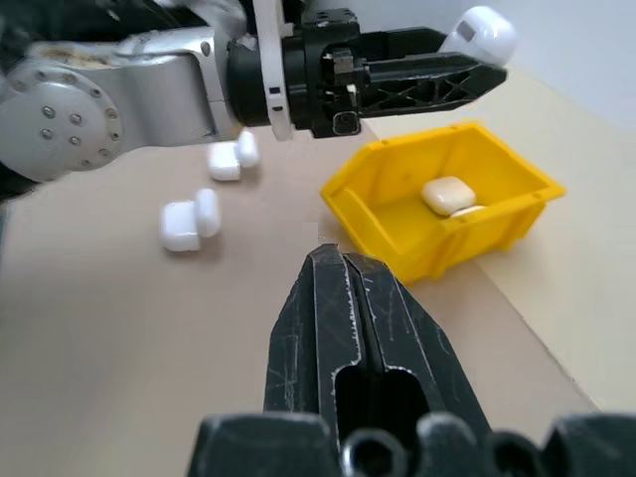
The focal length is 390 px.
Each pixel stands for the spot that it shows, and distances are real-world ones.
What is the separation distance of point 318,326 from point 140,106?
0.17m

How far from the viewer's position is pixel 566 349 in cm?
31.1

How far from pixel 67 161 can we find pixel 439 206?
0.31m

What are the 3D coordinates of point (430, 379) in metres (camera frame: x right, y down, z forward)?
(0.018, 0.021, 0.058)

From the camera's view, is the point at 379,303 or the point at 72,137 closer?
the point at 379,303

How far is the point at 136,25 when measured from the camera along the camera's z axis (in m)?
0.19

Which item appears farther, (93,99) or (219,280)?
(219,280)

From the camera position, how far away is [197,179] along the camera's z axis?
15.45 inches

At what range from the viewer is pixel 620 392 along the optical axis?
0.958 ft

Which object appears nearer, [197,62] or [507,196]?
[197,62]

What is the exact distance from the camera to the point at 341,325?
0.209ft

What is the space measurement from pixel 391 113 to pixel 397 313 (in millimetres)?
156

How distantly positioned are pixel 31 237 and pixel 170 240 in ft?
0.39

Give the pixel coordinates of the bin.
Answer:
[397,234]

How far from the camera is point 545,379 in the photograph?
0.955 feet

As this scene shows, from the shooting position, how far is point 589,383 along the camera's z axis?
29.3cm

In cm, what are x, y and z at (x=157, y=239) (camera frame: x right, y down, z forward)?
(-13.2, 0.2, 33.4)

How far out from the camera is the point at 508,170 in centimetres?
35.9
